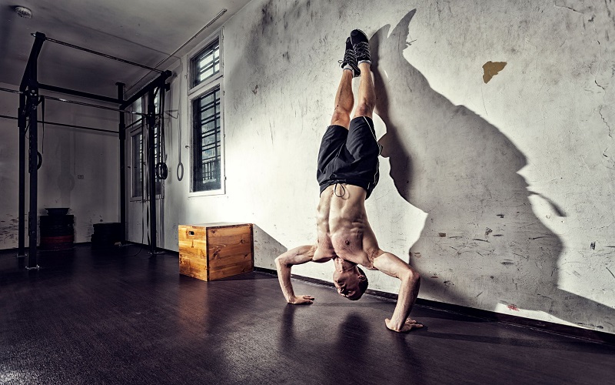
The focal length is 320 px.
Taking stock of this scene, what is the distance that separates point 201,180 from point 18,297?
268cm

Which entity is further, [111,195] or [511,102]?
[111,195]

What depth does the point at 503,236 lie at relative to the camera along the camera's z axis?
80.7 inches

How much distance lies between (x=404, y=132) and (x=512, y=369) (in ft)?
5.54

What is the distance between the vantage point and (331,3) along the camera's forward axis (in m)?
3.13

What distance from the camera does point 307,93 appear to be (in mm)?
3322

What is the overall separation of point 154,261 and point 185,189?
1.23m

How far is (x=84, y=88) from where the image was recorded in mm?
6926

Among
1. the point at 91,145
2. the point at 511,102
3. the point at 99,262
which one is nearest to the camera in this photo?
the point at 511,102

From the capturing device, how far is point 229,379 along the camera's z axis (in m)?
1.40

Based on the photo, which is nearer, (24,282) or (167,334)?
(167,334)

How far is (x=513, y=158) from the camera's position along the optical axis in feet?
6.62

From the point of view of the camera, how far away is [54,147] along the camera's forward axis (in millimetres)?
6789

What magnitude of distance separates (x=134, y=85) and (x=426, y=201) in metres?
6.87

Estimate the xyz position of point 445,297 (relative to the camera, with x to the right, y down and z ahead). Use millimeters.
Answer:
(998, 759, 2283)

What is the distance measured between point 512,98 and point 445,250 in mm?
1104

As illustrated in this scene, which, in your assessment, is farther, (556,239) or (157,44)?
(157,44)

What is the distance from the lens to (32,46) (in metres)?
4.84

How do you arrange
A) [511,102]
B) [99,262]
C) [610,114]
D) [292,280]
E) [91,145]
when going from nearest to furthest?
[610,114], [511,102], [292,280], [99,262], [91,145]

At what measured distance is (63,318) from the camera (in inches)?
88.5

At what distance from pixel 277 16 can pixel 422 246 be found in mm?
3066

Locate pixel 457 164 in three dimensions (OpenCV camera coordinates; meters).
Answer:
(1.07, -0.20, 2.24)

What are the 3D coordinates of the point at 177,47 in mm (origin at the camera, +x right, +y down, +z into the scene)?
(-2149, -2404, 5238)
